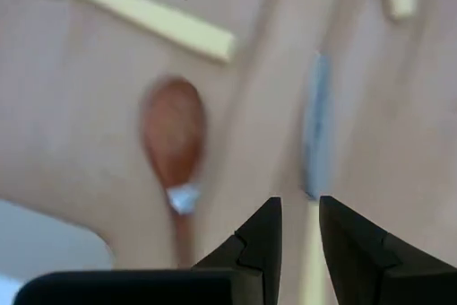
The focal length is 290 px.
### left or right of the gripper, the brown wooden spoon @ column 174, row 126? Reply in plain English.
To reach the brown wooden spoon @ column 174, row 126, the hand has to go left.

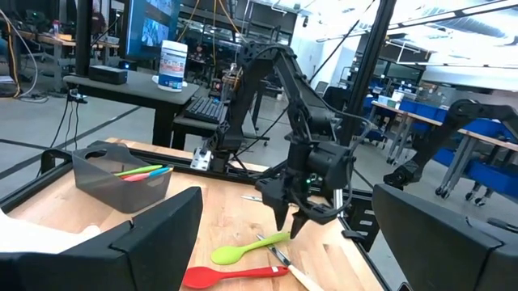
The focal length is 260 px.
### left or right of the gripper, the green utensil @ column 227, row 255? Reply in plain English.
To reach the green utensil @ column 227, row 255, the hand has to go left.

